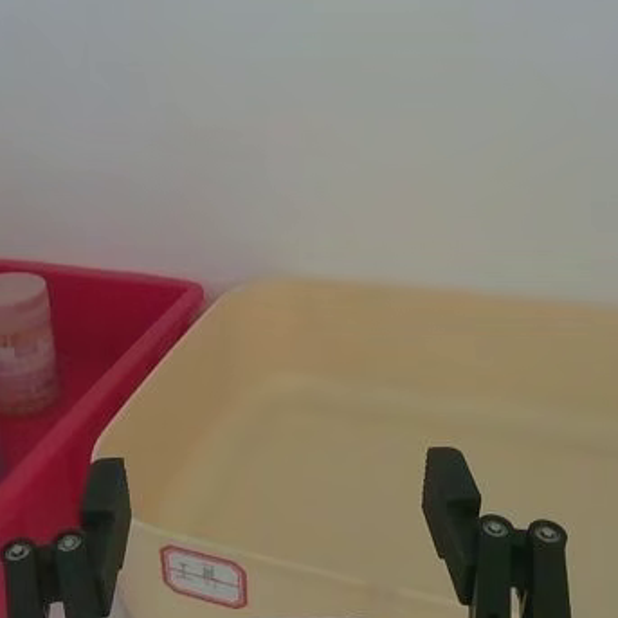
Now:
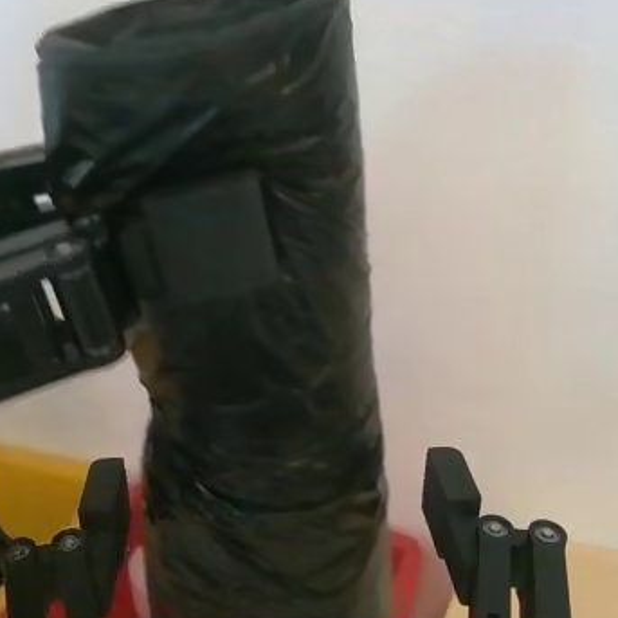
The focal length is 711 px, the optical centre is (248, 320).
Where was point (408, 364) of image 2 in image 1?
[188, 134]
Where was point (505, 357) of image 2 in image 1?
[256, 121]
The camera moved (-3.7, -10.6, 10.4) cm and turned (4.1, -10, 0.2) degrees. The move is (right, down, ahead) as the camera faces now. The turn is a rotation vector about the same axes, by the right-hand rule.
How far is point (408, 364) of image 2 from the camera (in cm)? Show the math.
Match in image 1: (188, 134)
Lens distortion: small
With the camera's turn undone = (188, 134) rotated by (-4.1, 10, -0.2) degrees = (312, 187)
Disparity in y = 187 - 364 = -177 px
Pixels from centre = 187 - 320 = -133 px
Depth = (focal length * move down - pixels from centre * move ahead) / disparity = (711 * (-10.6) - (-133) * 10.4) / (-177) = (-7536.6 - (-1383.2)) / (-177) = -6153.4 / (-177) = 34.8 cm
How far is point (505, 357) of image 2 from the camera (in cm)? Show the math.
Match in image 1: (256, 121)
Lens distortion: small
With the camera's turn undone = (256, 121) rotated by (-4.1, 10, -0.2) degrees = (380, 172)
Disparity in y = 172 - 357 = -185 px
Pixels from centre = 172 - 320 = -148 px
Depth = (focal length * move down - pixels from centre * move ahead) / disparity = (711 * (-10.6) - (-148) * 10.4) / (-185) = (-7536.6 - (-1539.2)) / (-185) = -5997.4 / (-185) = 32.4 cm
